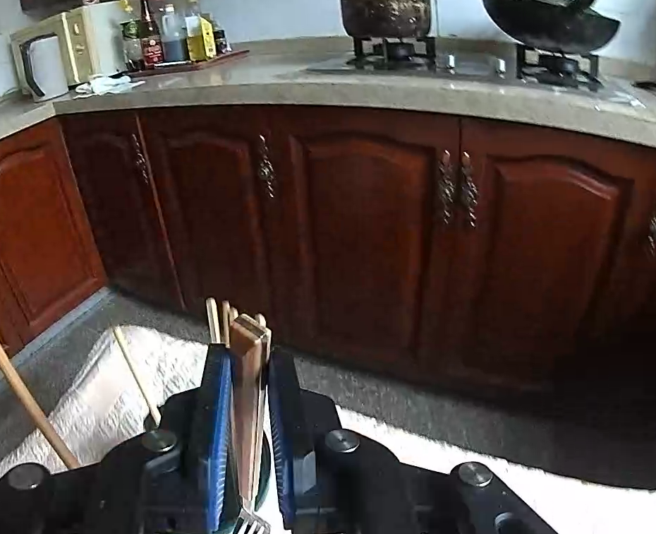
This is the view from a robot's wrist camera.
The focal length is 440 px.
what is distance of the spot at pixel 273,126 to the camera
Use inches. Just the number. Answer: 35.0
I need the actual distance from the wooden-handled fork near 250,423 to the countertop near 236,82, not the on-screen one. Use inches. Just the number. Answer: 34.6
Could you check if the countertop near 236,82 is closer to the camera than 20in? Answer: no
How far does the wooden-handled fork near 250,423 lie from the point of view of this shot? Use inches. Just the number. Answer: 5.0
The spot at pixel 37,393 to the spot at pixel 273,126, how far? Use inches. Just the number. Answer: 43.2
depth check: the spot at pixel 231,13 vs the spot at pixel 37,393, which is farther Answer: spot at pixel 231,13
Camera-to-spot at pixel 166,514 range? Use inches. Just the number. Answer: 2.6
